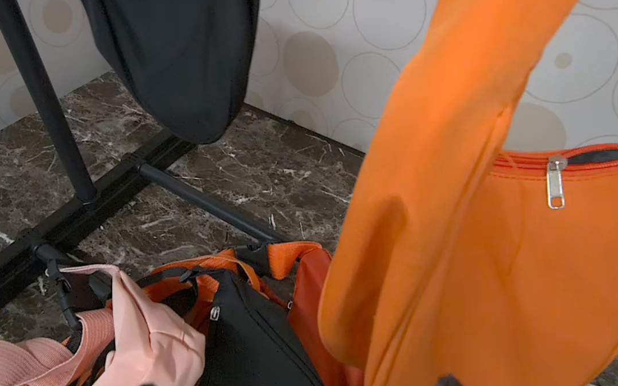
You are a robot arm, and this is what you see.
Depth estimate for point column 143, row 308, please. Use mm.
276 mm.
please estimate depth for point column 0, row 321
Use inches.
16.1 in.
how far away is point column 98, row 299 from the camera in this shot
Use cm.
33.8 cm.
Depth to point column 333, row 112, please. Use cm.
67.5 cm.
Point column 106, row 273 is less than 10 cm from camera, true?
No.
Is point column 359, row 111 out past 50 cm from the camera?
Yes.
